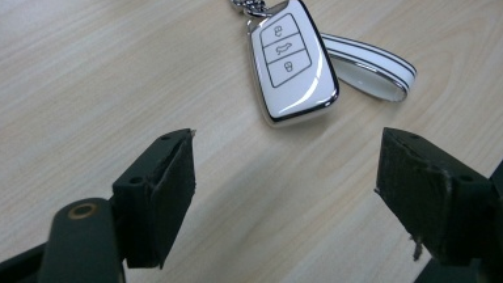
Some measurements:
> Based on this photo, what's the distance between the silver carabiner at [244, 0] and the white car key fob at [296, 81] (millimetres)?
Approx. 70 mm.
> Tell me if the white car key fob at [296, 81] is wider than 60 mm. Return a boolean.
False
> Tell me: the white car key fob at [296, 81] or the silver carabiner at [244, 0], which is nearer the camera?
The white car key fob.
